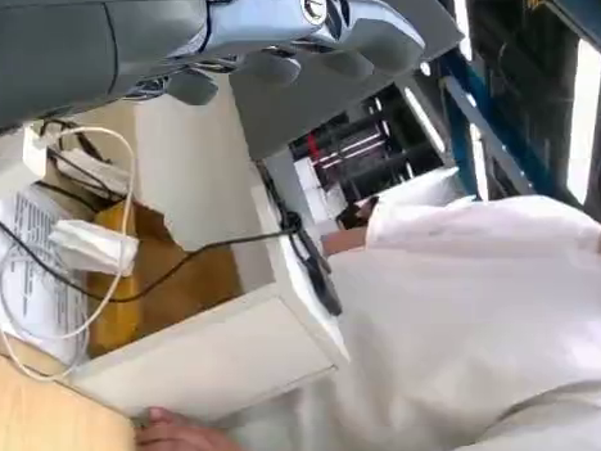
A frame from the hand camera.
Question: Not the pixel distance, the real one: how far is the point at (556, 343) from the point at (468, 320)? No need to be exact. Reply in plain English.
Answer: They're about 10 cm apart.

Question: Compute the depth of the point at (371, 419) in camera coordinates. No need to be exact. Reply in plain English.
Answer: Approximately 69 cm.

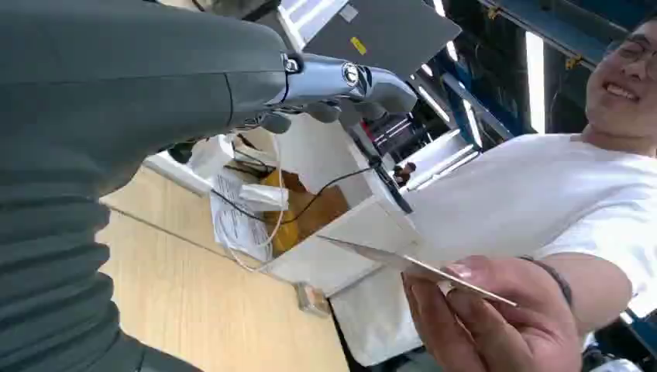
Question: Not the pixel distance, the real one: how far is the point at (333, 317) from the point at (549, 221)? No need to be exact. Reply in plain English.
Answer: They're about 46 cm apart.

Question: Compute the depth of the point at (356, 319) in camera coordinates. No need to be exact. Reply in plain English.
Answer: Approximately 71 cm.

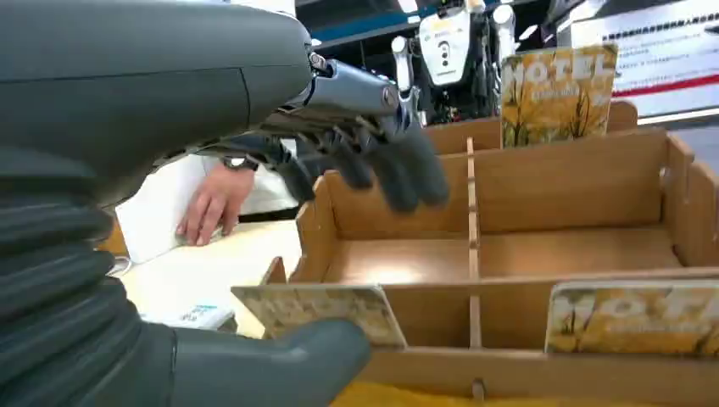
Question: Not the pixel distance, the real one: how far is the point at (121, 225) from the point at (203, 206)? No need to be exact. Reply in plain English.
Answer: They're about 12 cm apart.

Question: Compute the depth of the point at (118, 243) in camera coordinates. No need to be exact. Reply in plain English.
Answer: Approximately 55 cm.

